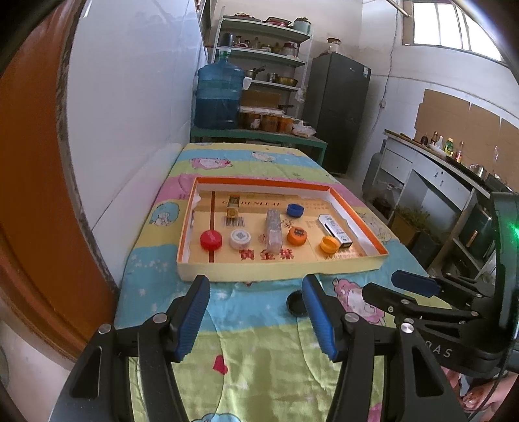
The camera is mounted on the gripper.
Is the red cap at pixel (211, 238) narrow enough to fit in the gripper, which opens to 7 centimeters?

yes

What displacement of the red cap at pixel (211, 238), in camera-frame left/right, up/down and forward/back, would make it coincide with the orange-rimmed shallow box at pixel (200, 216)? Measure in cm. A rough figure will do.

left: 3 centimeters; up: 3 centimeters; forward: 5 centimeters

